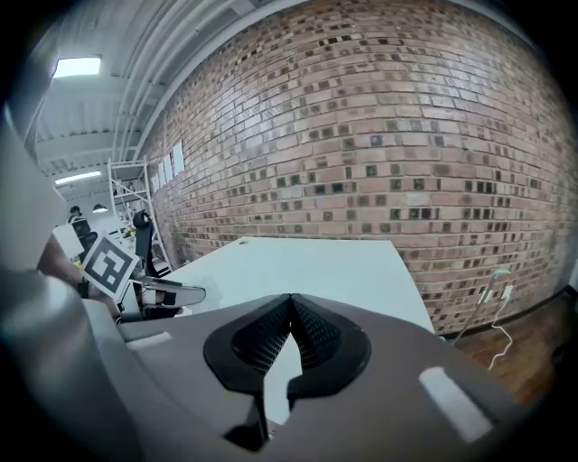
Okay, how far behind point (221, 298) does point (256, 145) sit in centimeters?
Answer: 33.1
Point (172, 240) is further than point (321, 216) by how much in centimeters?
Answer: 88.2
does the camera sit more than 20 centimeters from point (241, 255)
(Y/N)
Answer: Y
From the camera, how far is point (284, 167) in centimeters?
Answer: 62.1
